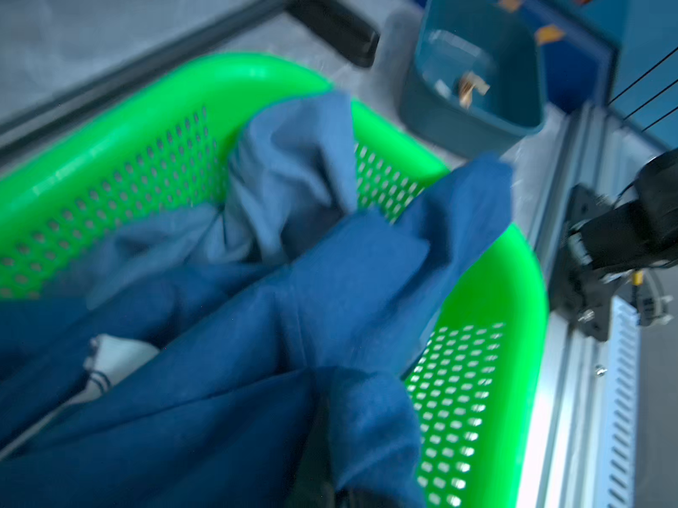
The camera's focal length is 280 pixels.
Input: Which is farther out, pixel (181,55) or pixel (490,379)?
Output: pixel (181,55)
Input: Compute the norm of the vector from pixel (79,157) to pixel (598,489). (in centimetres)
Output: 43.7cm
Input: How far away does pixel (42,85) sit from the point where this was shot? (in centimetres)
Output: 25.4cm
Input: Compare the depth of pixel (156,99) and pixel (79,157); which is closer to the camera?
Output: pixel (79,157)
